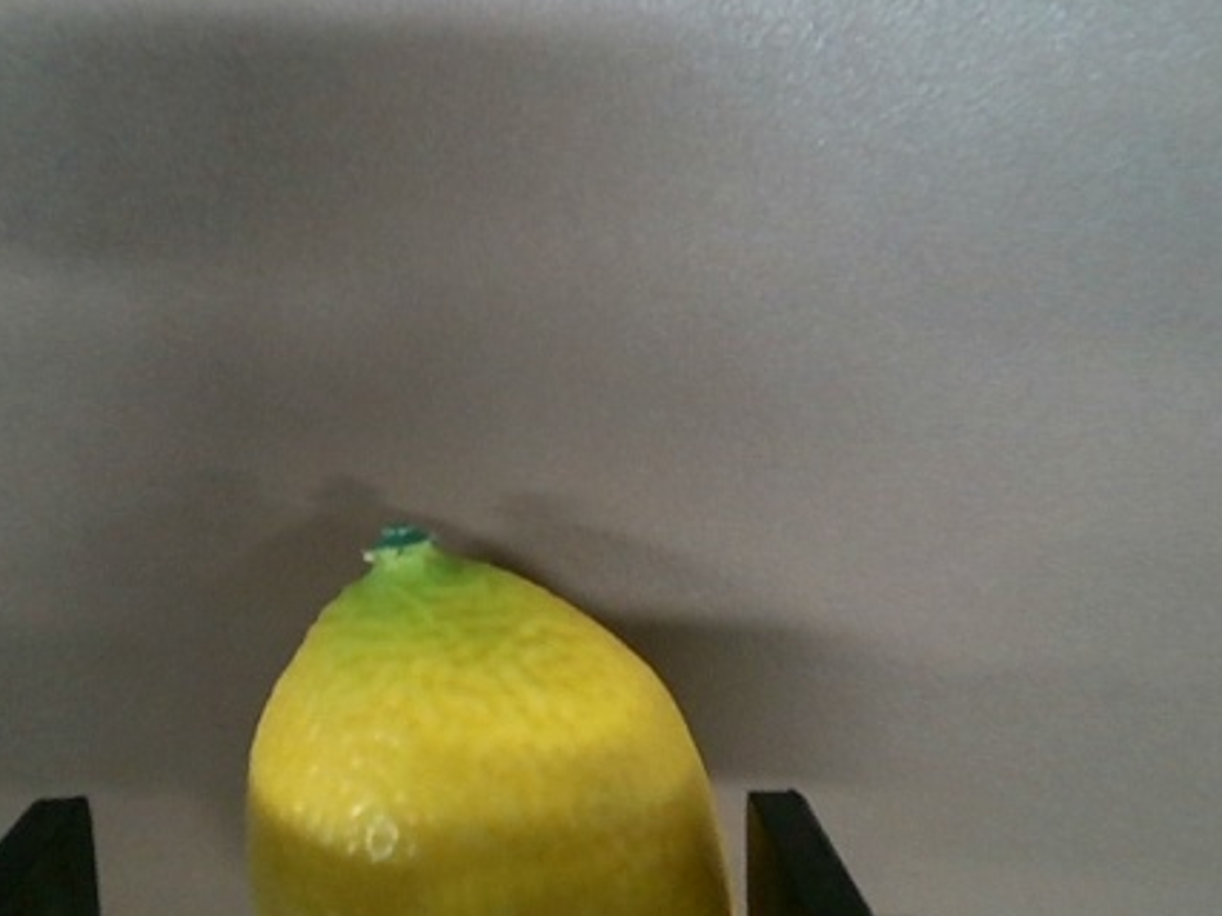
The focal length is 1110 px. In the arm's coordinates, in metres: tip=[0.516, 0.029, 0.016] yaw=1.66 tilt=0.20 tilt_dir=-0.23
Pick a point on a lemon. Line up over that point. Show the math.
Lemon: at (485, 860)
Spot straight below the gripper: (423, 811)
Offset right in the image ≈ 0.012 m
Offset up in the image ≈ 0.018 m, after correcting for the viewing angle (in raw pixels, the point is below the landing spot)
Image right, in the arm's axes = (cos(yaw), sin(yaw)) = (cos(1.66), sin(1.66)) = (-0.089, 0.996)
Image up, in the arm's axes = (-sin(yaw), cos(yaw)) = (-0.996, -0.089)
Move = offset right · image right + offset up · image up = 0.012 · (-0.089, 0.996) + 0.018 · (-0.996, -0.089) = (-0.019, 0.010) m
Goal = tip + move = (0.516, 0.029) + (-0.019, 0.010) = (0.497, 0.039) m
Length of the move = √((-0.019)² + 0.010²) = 0.021 m
Lined up already (within 0.02 m)? 0.021 ≥ 0.02, so no
